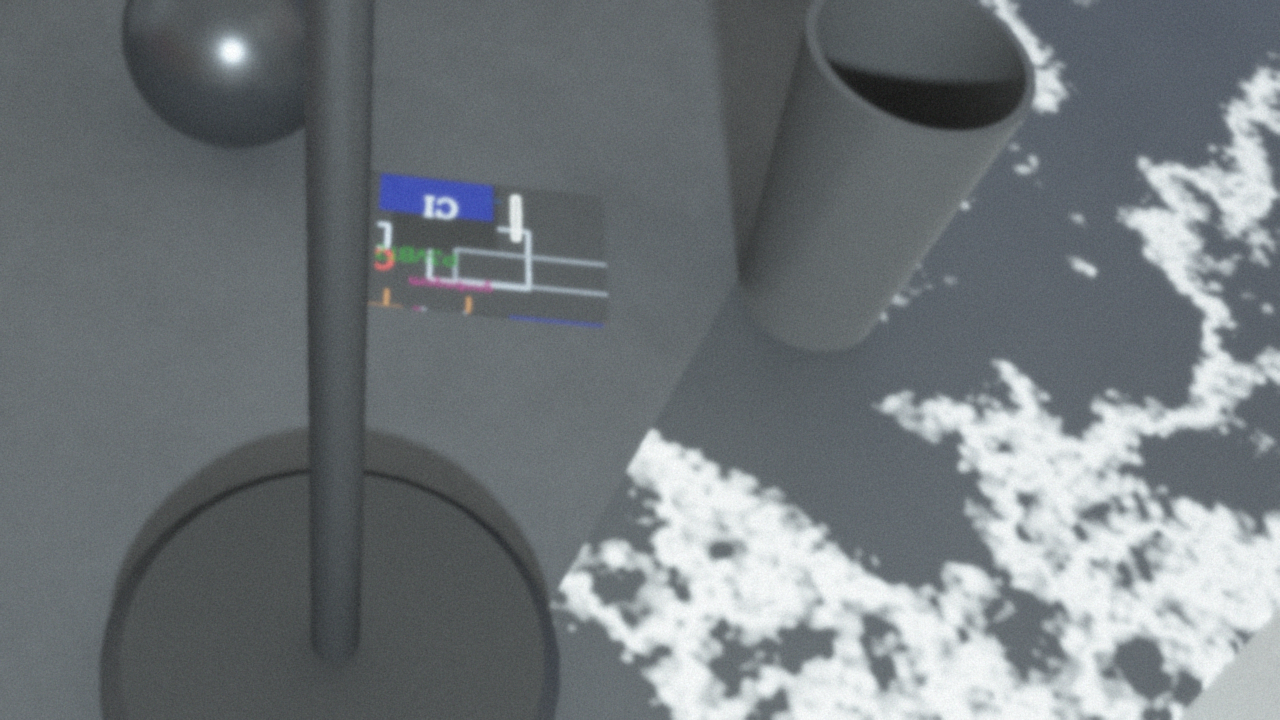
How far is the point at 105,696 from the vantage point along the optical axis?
380 millimetres

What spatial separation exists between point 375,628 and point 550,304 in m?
0.14

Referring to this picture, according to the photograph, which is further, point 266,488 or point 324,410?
point 266,488

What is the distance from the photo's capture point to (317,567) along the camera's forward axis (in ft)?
1.22

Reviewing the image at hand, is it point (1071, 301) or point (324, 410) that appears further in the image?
point (1071, 301)

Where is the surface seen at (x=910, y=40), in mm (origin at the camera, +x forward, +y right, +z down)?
(478, 81, -95)

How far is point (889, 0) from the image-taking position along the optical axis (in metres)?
0.47

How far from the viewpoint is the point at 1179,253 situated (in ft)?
1.90

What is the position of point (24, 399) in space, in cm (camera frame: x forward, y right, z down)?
(44.0, -16.9, 1.1)

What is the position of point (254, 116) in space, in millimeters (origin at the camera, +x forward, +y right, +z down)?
(477, -115, -72)

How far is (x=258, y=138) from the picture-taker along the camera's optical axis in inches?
19.19

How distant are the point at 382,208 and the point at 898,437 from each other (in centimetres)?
17.8

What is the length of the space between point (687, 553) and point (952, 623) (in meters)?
0.08

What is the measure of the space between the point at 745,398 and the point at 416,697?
6.01 inches

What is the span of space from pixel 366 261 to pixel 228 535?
12.7 cm

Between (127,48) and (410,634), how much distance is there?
201mm

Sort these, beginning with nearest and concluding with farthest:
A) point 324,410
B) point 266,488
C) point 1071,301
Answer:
point 324,410 → point 266,488 → point 1071,301

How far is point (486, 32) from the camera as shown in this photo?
0.57 meters

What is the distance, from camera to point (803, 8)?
2.028 ft

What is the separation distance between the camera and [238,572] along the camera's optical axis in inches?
15.87

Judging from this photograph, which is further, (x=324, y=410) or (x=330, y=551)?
(x=330, y=551)

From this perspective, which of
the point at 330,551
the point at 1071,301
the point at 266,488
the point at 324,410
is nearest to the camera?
the point at 324,410

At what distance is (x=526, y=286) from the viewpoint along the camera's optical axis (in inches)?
19.79
